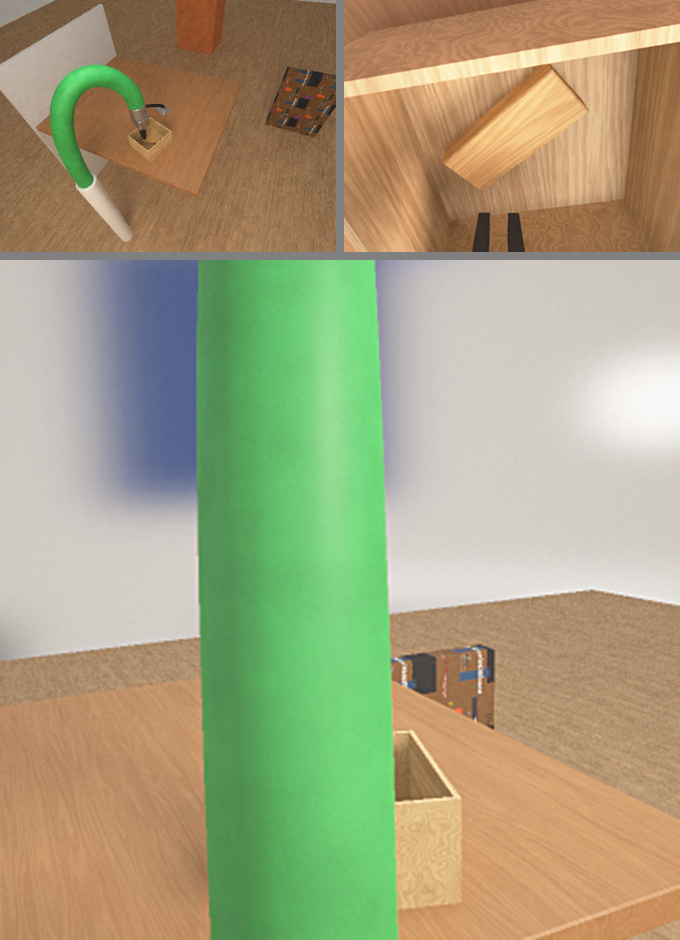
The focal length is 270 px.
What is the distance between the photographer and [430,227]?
0.550 ft

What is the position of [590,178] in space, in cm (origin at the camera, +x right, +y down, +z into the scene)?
(5.5, 3.7, 19.4)

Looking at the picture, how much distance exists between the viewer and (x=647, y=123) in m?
0.15

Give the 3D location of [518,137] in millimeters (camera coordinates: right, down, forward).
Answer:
(4, 6, 153)

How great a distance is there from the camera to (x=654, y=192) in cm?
15.5

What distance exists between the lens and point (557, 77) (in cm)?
13.6

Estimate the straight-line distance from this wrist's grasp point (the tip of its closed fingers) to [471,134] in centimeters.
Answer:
4.9

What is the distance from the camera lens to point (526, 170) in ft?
0.62

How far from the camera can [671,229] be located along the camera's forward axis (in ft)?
0.47

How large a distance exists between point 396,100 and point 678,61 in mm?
137

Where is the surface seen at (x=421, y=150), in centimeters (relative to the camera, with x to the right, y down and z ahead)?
(-5.8, 1.6, 17.1)

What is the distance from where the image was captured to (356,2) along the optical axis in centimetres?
13.1

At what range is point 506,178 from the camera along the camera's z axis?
0.19 meters

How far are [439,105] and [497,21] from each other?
0.07 m

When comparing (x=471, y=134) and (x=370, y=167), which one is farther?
(x=471, y=134)

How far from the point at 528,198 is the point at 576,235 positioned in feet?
0.13

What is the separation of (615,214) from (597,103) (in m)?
0.09

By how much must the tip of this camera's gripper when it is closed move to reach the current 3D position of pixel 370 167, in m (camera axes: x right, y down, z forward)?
(-0.053, -0.032, -0.029)

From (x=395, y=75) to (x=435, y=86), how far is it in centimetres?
8.8

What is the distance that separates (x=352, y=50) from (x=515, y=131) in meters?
0.09

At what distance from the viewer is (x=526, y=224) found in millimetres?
198
